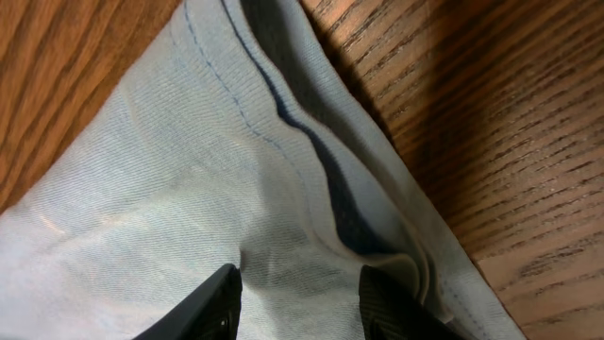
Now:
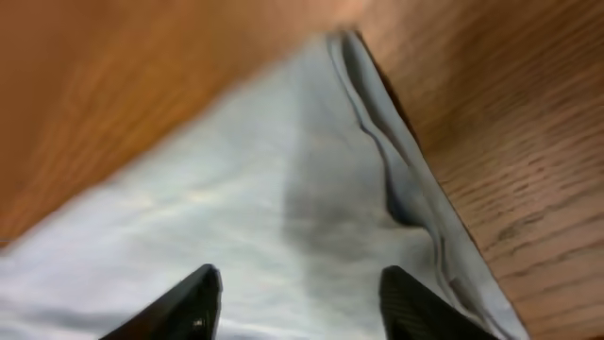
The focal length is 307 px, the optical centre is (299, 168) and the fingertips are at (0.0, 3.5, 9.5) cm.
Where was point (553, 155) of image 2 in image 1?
out of view
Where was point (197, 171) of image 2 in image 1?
[109, 190]
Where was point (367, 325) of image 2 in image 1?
out of view
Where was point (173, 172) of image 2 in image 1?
[81, 191]
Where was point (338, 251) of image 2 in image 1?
[297, 282]
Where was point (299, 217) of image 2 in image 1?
[243, 242]
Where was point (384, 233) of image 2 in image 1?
[353, 259]
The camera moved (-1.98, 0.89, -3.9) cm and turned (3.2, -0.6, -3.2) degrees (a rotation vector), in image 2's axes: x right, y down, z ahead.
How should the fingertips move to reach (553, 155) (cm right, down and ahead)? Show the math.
Match in image 1: out of view, so can't triangulate
Depth by eye ~ 9.9 cm
Right of the camera ~ 8.4 cm
Down from the camera ~ -0.4 cm
Offset = (right, down, depth) - fingertips = (8.4, -0.4, 9.9) - (0.0, 3.5, 9.5) = (8.4, -3.9, 0.4) cm
If I closed now, would that point be between the fingertips? no
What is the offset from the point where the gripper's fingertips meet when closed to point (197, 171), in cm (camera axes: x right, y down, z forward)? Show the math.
Match in image 1: (109, 190)
Lens distortion: small
Without the rotation = (109, 190) rotated by (-3.2, 0.6, 3.2) degrees = (111, 197)
Parallax in x = 111 - 197 = -86 px
Pixels from centre = 111 - 299 = -188 px
Depth = (focal length * move right - pixels from centre * move ahead) / parallax = (307 * (-1.98) - (-188) * (-3.9)) / (-86) = (-607.86 - 733.2) / (-86) = -1341.06 / (-86) = 15.6 cm
Right of the camera = (x - centre x) * depth / focal length = (197 - 299) * 15.6 / 307 = -5.2 cm
Down from the camera = (y - centre y) * depth / focal length = (171 - 168) * 15.6 / 307 = 0.2 cm
Offset = (right, down, depth) - fingertips = (-5.2, 0.2, 15.6) - (0.0, 3.5, 9.5) = (-5.2, -3.3, 6.1) cm
If I closed now, would that point be between the fingertips? no
